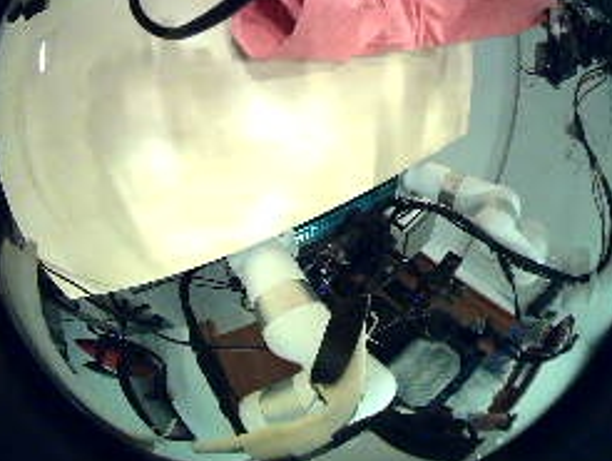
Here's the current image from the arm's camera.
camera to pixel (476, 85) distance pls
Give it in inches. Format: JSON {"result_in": 22.1}
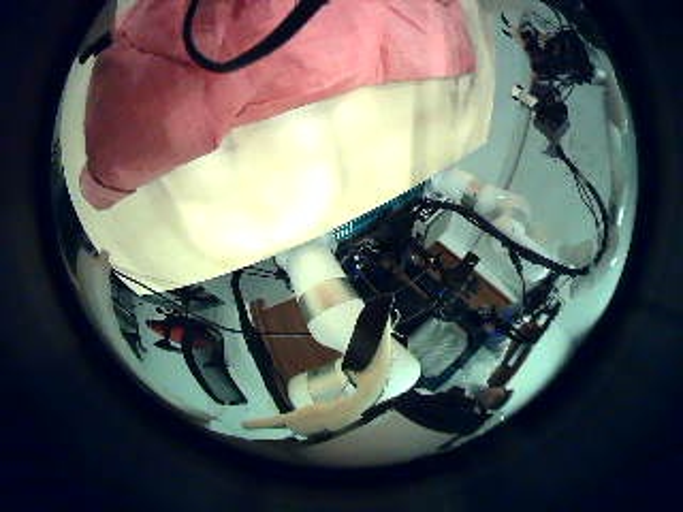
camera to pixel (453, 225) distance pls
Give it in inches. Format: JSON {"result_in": 53.7}
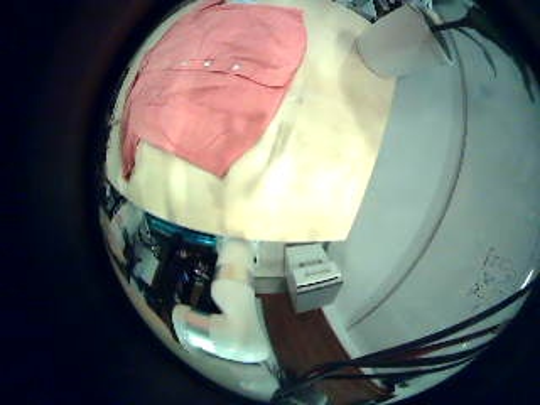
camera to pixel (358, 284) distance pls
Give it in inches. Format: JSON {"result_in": 31.6}
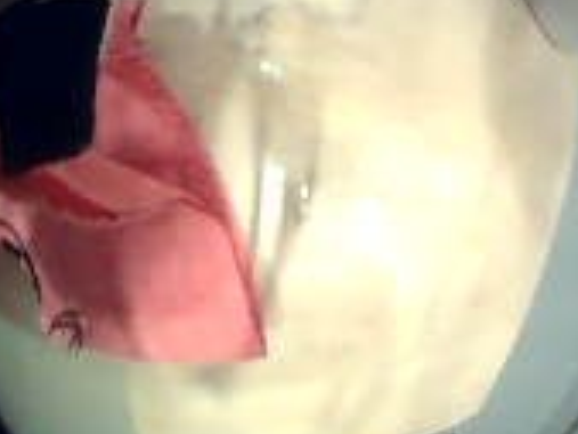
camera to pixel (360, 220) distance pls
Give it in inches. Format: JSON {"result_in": 6.0}
